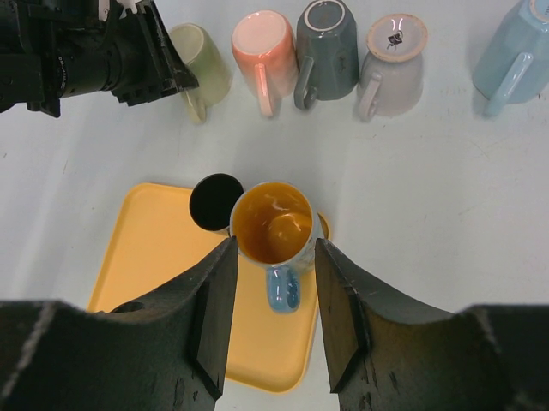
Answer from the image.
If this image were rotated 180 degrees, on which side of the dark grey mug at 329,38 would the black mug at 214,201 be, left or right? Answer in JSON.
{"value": "right"}

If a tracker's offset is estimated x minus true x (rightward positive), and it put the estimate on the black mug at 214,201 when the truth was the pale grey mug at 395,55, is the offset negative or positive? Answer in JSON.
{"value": "negative"}

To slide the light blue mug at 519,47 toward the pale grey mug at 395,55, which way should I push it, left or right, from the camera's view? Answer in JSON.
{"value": "left"}

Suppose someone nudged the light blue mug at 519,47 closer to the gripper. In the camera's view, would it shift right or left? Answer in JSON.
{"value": "left"}

